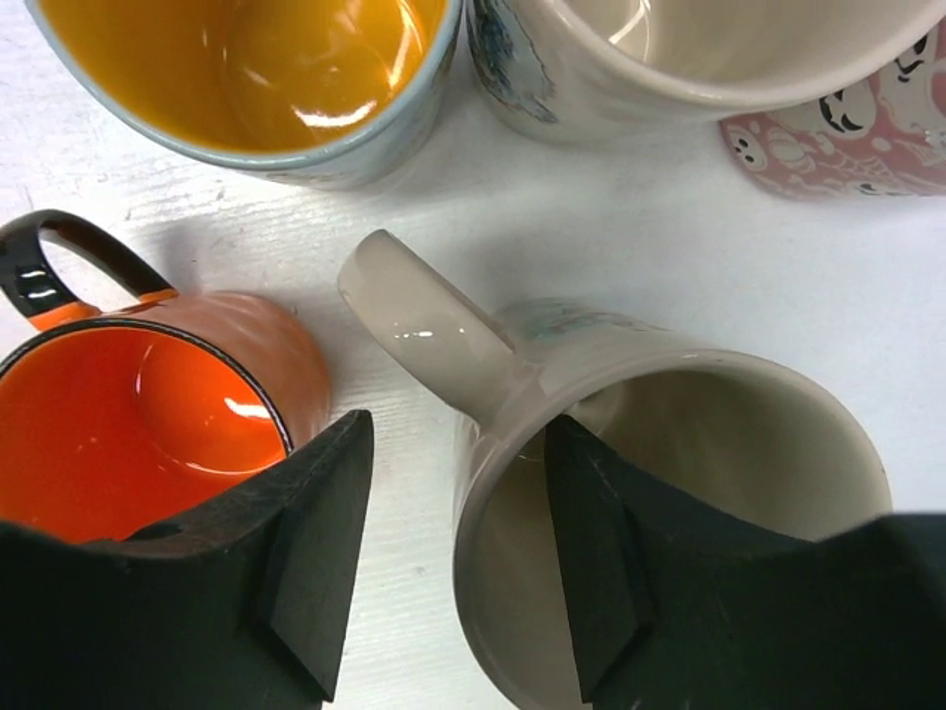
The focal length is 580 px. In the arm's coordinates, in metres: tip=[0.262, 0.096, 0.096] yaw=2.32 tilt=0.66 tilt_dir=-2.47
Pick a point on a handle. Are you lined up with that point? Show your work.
Handle: at (429, 326)
Going straight down, the gripper lands at: (458, 426)
Error right in the picture ≈ -0.007 m
Error up in the picture ≈ 0.029 m
Picture right, in the arm's axes = (cos(yaw), sin(yaw)) = (cos(2.32), sin(2.32)) = (-0.681, 0.732)
Picture up, in the arm's axes = (-sin(yaw), cos(yaw)) = (-0.732, -0.681)
Move = error right × picture right + error up × picture up = -0.007 × (-0.681, 0.732) + 0.029 × (-0.732, -0.681) = (-0.016, -0.025) m
Target = tip + move = (0.262, 0.096) + (-0.016, -0.025) = (0.246, 0.071) m
Length of the move = √((-0.016)² + (-0.025)²) = 0.030 m
Lined up (within 0.02 m)? 0.030 ≥ 0.02, so no
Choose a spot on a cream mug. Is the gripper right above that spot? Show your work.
Cream mug: at (727, 425)
Going straight down, the gripper lands at: (458, 426)
Error right in the picture ≈ 0.078 m
Error up in the picture ≈ -0.004 m
Picture right, in the arm's axes = (cos(yaw), sin(yaw)) = (cos(2.32), sin(2.32)) = (-0.681, 0.732)
Picture up, in the arm's axes = (-sin(yaw), cos(yaw)) = (-0.732, -0.681)
Move = error right × picture right + error up × picture up = 0.078 × (-0.681, 0.732) + (-0.004) × (-0.732, -0.681) = (-0.050, 0.060) m
Target = tip + move = (0.262, 0.096) + (-0.050, 0.060) = (0.212, 0.156) m
Length of the move = √((-0.050)² + 0.060²) = 0.078 m
Lined up (within 0.02 m)? 0.078 ≥ 0.02, so no
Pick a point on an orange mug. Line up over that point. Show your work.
Orange mug: at (139, 410)
Going straight down, the gripper lands at: (458, 426)
Error right in the picture ≈ -0.122 m
Error up in the picture ≈ -0.021 m (measured parallel to the ground, though from here the point appears above the landing spot)
Picture right, in the arm's axes = (cos(yaw), sin(yaw)) = (cos(2.32), sin(2.32)) = (-0.681, 0.732)
Picture up, in the arm's axes = (-sin(yaw), cos(yaw)) = (-0.732, -0.681)
Move = error right × picture right + error up × picture up = -0.122 × (-0.681, 0.732) + (-0.021) × (-0.732, -0.681) = (0.098, -0.075) m
Target = tip + move = (0.262, 0.096) + (0.098, -0.075) = (0.360, 0.021) m
Length of the move = √(0.098² + (-0.075)²) = 0.123 m
Lined up already (within 0.02 m)? 0.123 ≥ 0.02, so no
